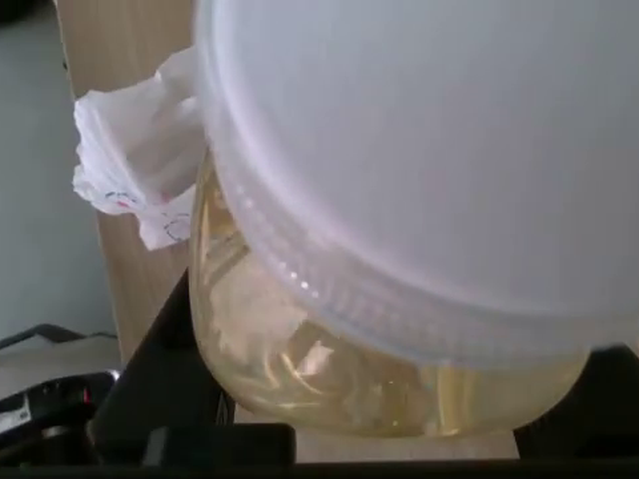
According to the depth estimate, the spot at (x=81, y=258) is 117 cm from the camera.
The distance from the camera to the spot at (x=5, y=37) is 156 cm.
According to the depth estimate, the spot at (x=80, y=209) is 124 cm from the camera.
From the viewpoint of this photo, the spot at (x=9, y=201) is 124 cm away.
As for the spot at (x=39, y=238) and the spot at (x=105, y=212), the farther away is the spot at (x=39, y=238).
